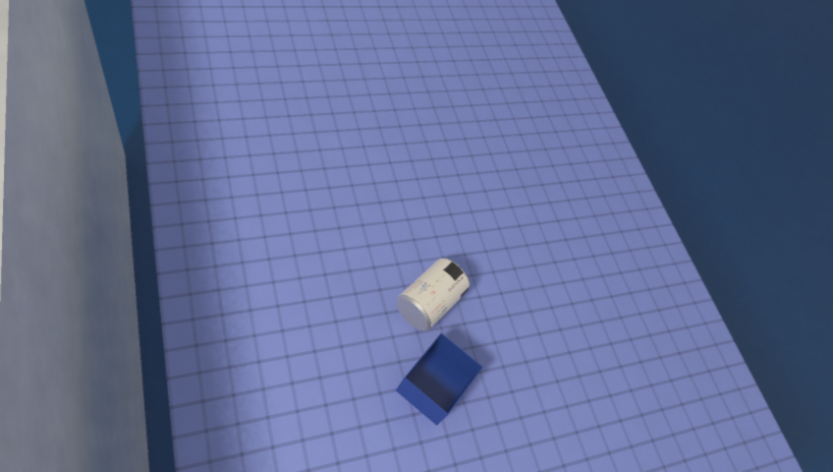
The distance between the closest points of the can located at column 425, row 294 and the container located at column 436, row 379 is 0.8 inches.
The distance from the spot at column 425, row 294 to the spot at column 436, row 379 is 5.5 inches.
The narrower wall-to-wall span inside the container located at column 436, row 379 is 3.2 inches.
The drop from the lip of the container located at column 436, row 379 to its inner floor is 2.5 inches.
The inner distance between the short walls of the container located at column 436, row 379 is 3.7 inches.
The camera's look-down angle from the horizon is 57°.
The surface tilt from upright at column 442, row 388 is 90°.
